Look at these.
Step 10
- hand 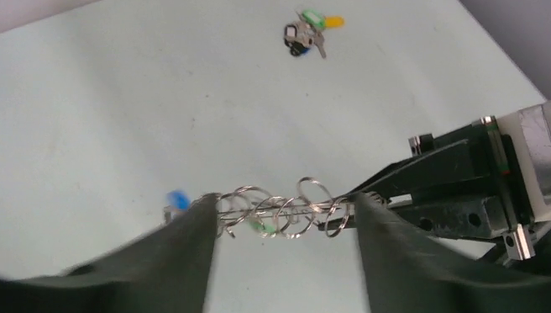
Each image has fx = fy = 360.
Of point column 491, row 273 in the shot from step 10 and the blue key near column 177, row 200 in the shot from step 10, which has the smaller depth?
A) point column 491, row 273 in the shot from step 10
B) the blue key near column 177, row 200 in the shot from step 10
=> A
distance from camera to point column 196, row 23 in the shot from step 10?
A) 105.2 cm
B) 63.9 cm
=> B
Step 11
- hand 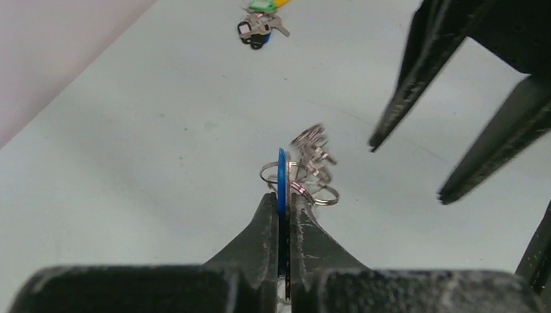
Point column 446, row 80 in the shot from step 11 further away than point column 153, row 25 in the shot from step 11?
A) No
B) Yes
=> A
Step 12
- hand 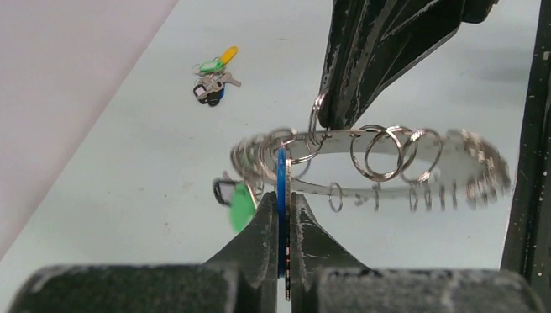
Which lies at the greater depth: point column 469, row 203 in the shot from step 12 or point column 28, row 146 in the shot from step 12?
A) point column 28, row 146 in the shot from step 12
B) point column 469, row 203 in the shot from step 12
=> A
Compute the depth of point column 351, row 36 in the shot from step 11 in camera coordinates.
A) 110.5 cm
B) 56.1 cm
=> B
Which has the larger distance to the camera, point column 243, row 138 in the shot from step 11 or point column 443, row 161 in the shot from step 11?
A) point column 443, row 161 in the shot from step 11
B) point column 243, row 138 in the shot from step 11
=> B
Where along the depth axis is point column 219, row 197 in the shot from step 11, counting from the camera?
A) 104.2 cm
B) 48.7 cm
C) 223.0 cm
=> B
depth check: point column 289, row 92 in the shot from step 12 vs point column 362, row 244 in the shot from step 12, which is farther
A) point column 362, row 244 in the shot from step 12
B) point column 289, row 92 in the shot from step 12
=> B
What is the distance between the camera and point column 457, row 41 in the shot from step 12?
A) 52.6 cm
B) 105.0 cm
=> A
